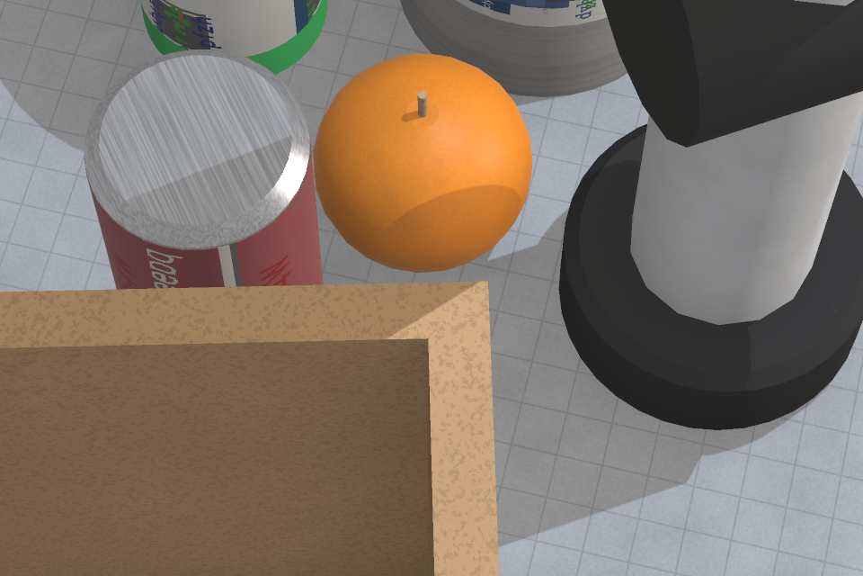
Query: hey which is further back, pixel (75, 513) or pixel (735, 3)
Result: pixel (75, 513)
Query: hey which is further back, pixel (306, 445) or pixel (805, 340)
Result: pixel (805, 340)
Query: What's the distance from my viewpoint to pixel (59, 283) (meters)? No need to be exact.
Result: roughly 0.71m
Query: From where this photo was taken, how far away is pixel (73, 130) (meters)? No need to be exact.
Result: roughly 0.73m
